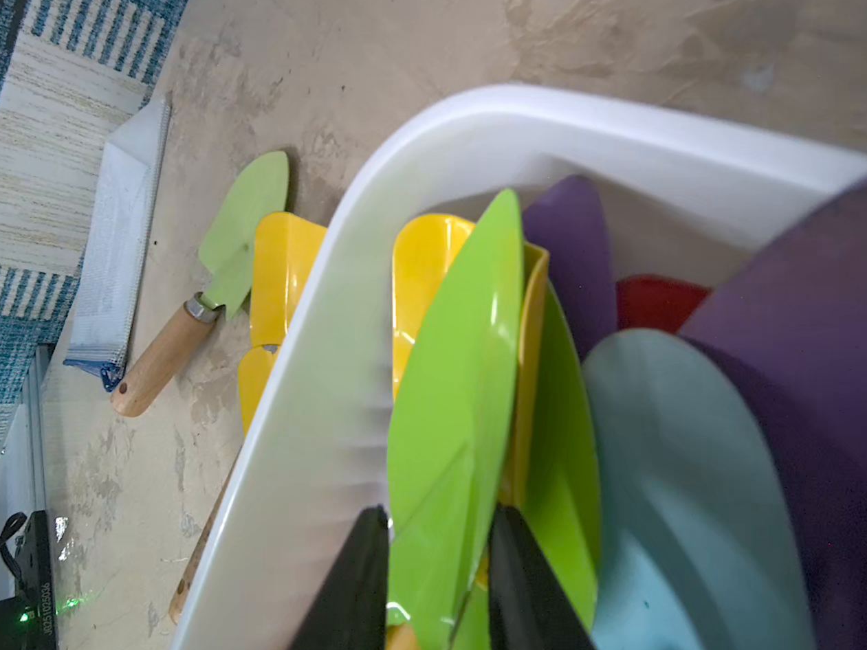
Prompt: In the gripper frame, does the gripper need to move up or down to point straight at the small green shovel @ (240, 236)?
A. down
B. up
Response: A. down

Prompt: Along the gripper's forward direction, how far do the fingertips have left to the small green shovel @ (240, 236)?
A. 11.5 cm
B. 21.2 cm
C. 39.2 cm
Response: B. 21.2 cm

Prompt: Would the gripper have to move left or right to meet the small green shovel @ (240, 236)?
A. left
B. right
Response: A. left

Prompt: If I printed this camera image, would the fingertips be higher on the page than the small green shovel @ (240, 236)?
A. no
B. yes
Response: A. no

